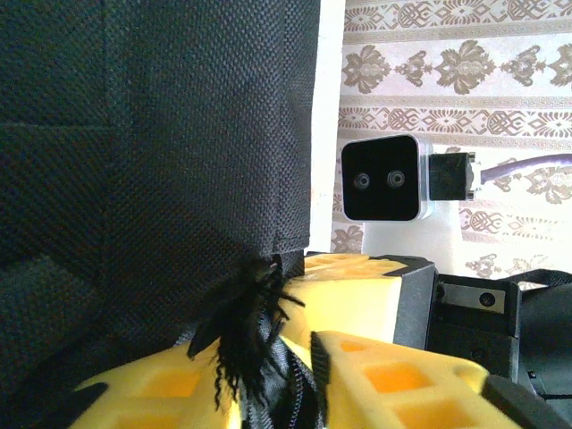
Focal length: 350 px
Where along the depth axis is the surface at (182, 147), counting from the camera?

About 7.9 centimeters

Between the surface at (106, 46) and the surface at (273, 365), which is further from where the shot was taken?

The surface at (273, 365)

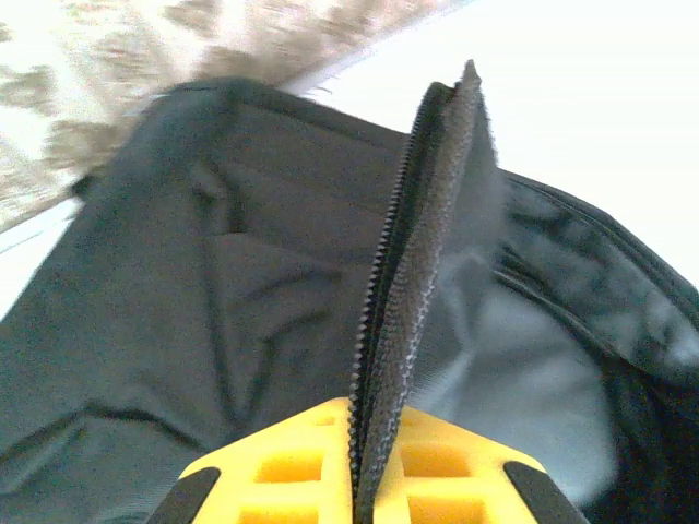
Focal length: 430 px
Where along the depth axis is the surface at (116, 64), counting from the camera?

About 33.3 centimeters

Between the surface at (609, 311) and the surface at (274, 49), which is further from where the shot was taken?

The surface at (274, 49)

